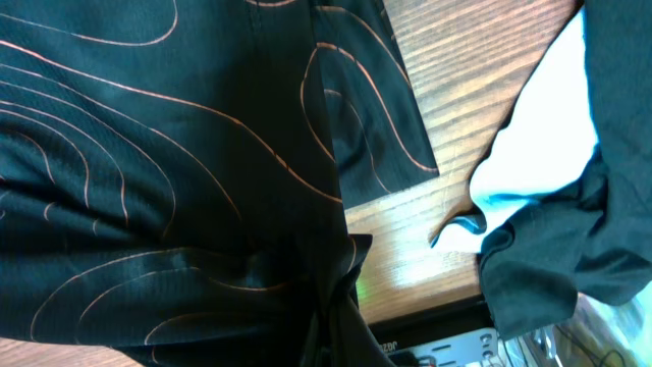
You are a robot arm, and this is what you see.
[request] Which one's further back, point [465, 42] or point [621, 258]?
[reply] point [621, 258]
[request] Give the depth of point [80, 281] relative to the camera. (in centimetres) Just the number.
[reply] 18.6
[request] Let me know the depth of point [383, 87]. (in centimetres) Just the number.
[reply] 13.7
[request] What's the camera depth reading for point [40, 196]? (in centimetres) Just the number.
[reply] 16.5
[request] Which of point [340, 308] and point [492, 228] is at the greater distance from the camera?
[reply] point [492, 228]
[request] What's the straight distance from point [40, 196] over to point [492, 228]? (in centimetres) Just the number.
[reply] 23.7
